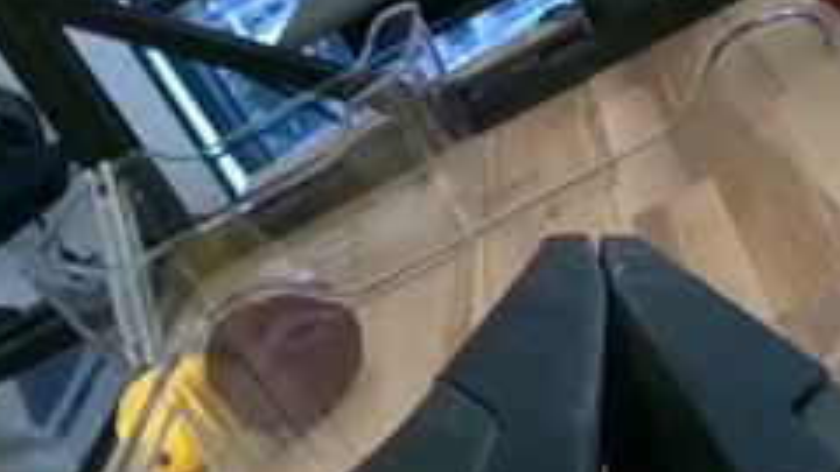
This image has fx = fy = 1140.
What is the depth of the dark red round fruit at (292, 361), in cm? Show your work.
True size ≈ 7.0 cm
Endpoints: (208, 361), (358, 361)
Size in the image = 358 − 208 = 150 px
Depth = focal length × true size ÷ size in the image = 1140 × 7.0 ÷ 150 = 53.2 cm
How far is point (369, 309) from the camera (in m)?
0.62
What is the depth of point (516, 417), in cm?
7.0
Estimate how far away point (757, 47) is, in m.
0.65
